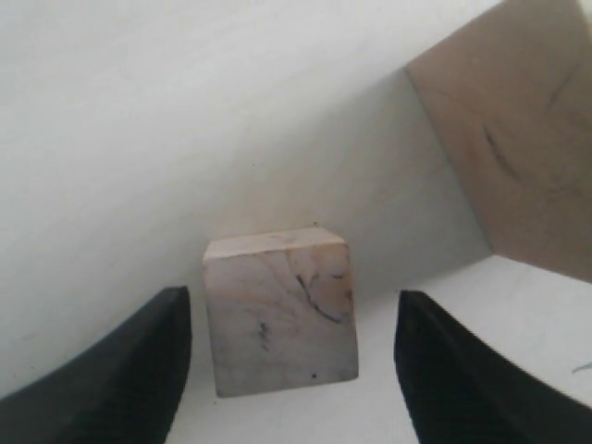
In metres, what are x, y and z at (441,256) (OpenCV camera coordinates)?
(0.055, 0.021, 0.171)

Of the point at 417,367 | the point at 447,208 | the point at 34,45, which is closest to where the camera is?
the point at 417,367

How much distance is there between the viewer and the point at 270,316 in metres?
0.124

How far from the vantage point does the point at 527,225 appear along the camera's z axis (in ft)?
0.461

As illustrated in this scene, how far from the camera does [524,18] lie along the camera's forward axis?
102mm

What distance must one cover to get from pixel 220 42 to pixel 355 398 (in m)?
0.136

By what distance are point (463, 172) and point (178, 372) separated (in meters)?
0.114

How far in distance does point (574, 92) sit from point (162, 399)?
0.109 m

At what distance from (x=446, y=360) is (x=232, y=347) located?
0.191 feet

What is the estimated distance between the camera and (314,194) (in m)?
0.164

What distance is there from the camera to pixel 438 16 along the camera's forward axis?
16.7cm

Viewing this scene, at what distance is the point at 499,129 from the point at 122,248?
0.124 m

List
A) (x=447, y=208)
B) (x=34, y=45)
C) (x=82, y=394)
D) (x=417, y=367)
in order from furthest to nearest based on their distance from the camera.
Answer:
(x=447, y=208)
(x=34, y=45)
(x=417, y=367)
(x=82, y=394)

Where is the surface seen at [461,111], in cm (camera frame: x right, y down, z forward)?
(5.2, -2.8, 14.4)

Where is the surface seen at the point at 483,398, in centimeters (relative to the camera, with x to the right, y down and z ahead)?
(3.0, 3.1, 7.2)

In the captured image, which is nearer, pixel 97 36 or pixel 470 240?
pixel 97 36

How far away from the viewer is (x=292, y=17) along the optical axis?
16.0cm

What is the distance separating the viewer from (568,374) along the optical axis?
0.180 metres

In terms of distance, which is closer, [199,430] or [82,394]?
[82,394]

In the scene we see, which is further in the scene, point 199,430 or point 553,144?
point 199,430

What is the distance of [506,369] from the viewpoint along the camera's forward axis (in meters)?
0.081

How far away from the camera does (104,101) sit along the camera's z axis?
0.153m

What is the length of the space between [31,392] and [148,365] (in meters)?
0.022
